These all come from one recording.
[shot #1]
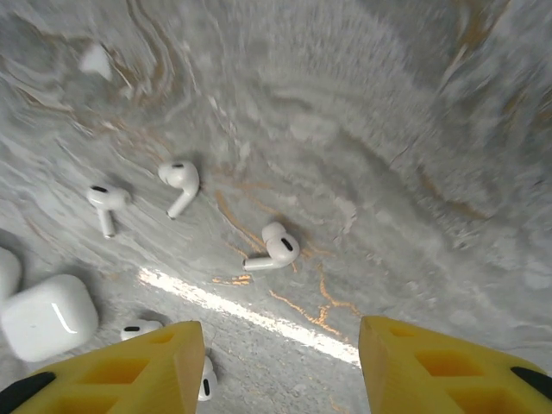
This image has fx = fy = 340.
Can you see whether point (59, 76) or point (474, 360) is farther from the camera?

Point (59, 76).

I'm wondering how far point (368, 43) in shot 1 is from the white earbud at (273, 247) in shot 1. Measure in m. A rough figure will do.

0.11 meters.

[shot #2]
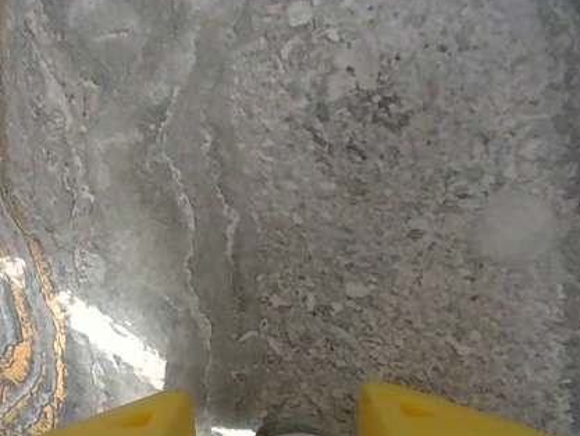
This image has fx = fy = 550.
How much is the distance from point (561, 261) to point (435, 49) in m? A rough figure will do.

0.04 meters.

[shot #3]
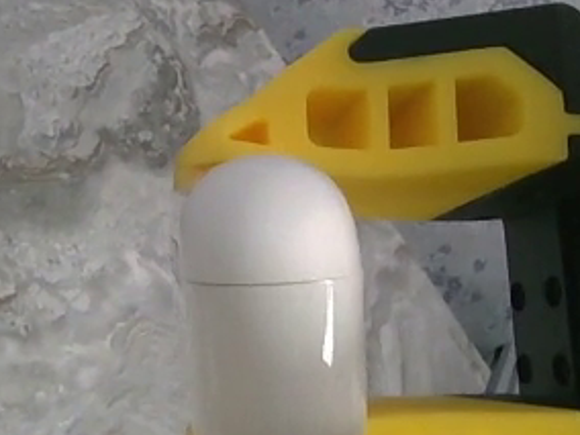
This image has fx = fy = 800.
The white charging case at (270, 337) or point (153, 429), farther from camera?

Point (153, 429).

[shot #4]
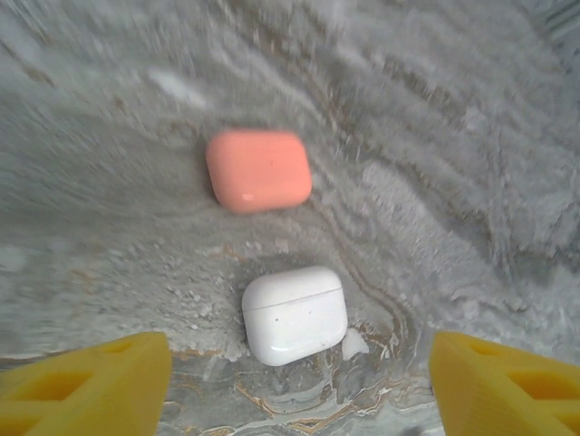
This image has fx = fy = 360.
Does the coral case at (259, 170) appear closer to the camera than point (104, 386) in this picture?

No.

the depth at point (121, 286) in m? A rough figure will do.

0.16 meters.

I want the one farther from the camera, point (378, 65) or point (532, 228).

Point (532, 228).

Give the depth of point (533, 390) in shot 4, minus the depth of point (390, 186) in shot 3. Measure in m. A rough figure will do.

-0.07 meters.

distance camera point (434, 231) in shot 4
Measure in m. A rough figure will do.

0.29 meters.

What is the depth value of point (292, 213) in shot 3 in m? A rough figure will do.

0.11 meters.

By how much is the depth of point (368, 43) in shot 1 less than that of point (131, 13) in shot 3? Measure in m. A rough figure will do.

0.36 meters.

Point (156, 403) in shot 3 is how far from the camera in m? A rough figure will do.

0.39 meters.

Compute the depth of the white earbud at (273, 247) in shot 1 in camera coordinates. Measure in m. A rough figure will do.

0.17 meters.

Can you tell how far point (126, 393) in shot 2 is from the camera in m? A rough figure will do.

0.10 meters.

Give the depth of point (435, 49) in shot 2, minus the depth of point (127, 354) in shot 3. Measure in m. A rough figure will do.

-0.31 meters.

